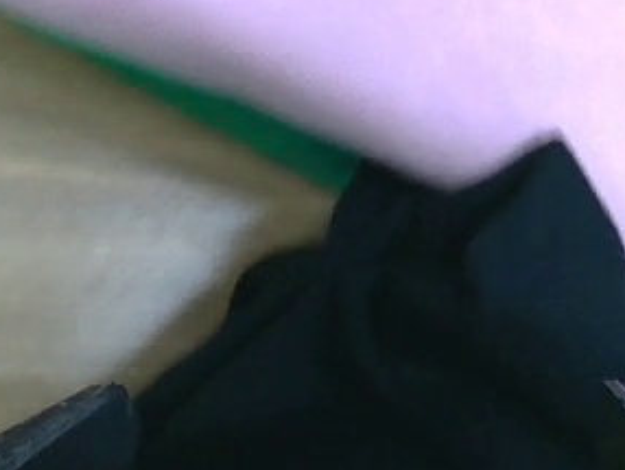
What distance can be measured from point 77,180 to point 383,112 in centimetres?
8.6

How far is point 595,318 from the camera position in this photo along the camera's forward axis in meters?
0.165

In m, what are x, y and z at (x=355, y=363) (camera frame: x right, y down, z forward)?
(0.010, 0.028, 0.187)

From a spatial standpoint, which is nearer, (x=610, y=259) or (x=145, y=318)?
(x=610, y=259)

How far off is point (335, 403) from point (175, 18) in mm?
95

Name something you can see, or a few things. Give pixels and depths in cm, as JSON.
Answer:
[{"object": "green t-shirt", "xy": [278, 143], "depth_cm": 21.4}]

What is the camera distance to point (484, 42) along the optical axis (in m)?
0.159

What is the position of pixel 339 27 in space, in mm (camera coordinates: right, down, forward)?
(5, -35, 149)

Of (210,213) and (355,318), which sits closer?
(355,318)

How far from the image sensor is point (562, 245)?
0.165 meters

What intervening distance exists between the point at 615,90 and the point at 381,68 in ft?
0.176

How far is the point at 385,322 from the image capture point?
182mm

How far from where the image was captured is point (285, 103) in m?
0.158

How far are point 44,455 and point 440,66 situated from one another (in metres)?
0.093

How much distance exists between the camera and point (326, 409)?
0.197 metres

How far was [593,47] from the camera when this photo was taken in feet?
0.555

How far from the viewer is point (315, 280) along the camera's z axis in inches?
7.49
